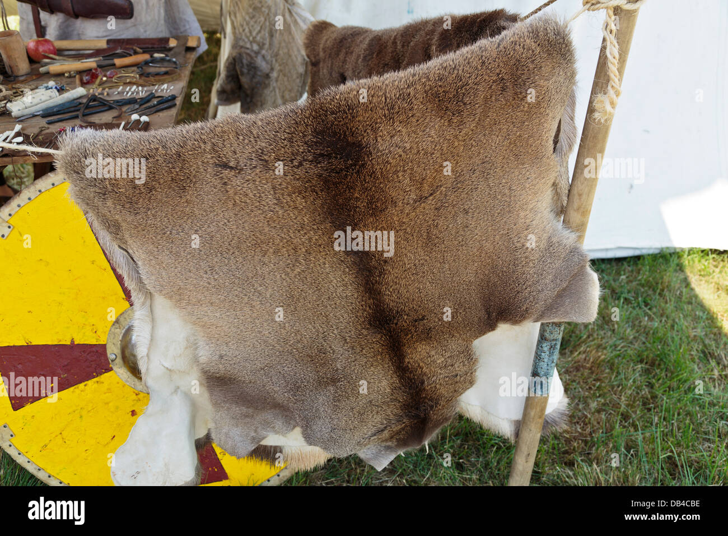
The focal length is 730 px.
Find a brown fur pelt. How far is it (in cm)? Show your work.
Pixel: (361, 188)
Endpoints: (135, 308), (561, 170)
Apparent size = √((561 − 135)² + (308 − 170)²) = 448 px
Actual size ≈ 79.1 cm
Distance = focal length × actual size / apparent size = 730 × 79.1 / 448 = 128.9 cm
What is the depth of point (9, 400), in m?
1.686
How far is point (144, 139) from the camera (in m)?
1.234
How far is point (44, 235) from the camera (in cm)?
161.4
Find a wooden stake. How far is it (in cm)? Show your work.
Pixel: (574, 222)
Endpoints: (516, 485), (625, 11)
Apparent size = √((625 − 516)² + (485 − 11)²) = 486 px
Actual size ≈ 96.1 cm
Distance = focal length × actual size / apparent size = 730 × 96.1 / 486 = 144.3 cm
